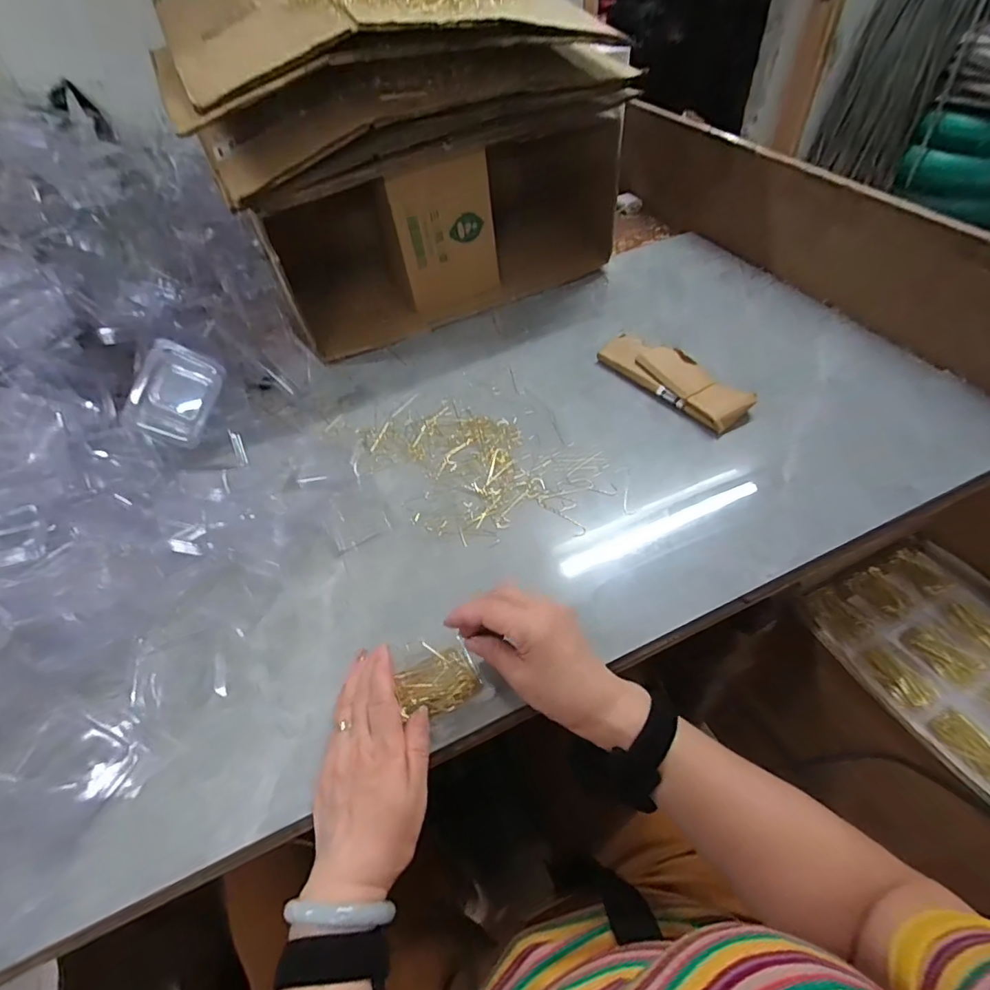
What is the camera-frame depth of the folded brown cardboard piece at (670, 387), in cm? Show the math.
Edges: (610, 340), (745, 420)
Real span across the line of sight ~ 19.5 cm
Span in pixels = sqrt((745 - 610)**2 + (420 - 340)**2) = 157 px
Focal length ~ 510 px
Distance = focal length * real span / span in pixels = 510 * 19.5 / 157 = 63.3 cm
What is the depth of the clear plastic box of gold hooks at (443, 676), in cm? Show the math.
Edges: (393, 678), (481, 677)
Real span across the line of sight ~ 7.2 cm
Span in pixels = sqrt((481 - 393)**2 + (678 - 677)**2) = 88 px
Distance = focal length * real span / span in pixels = 510 * 7.2 / 88 = 41.7 cm
